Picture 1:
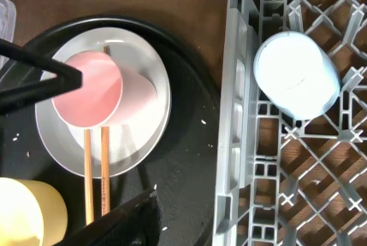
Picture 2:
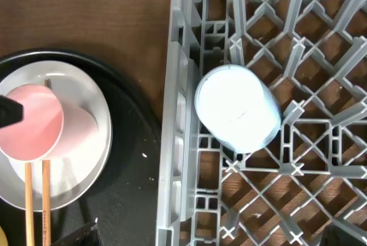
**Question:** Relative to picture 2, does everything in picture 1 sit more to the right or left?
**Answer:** Right

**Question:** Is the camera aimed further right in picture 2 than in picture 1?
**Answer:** Yes

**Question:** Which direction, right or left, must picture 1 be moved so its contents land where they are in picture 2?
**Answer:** Left

